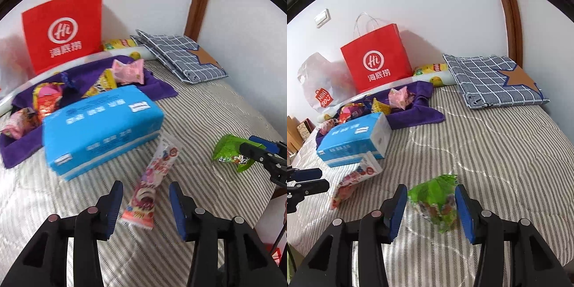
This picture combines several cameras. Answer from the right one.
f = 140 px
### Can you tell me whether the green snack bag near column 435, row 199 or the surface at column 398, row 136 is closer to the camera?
The green snack bag near column 435, row 199.

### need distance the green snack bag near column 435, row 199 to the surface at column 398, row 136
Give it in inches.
7.5 in.

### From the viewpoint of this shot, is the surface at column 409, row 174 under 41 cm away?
Yes.

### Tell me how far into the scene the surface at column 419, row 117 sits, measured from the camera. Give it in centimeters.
28.2 cm.

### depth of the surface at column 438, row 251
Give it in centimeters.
11.7 cm.

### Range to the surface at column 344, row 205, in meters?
0.177 m.

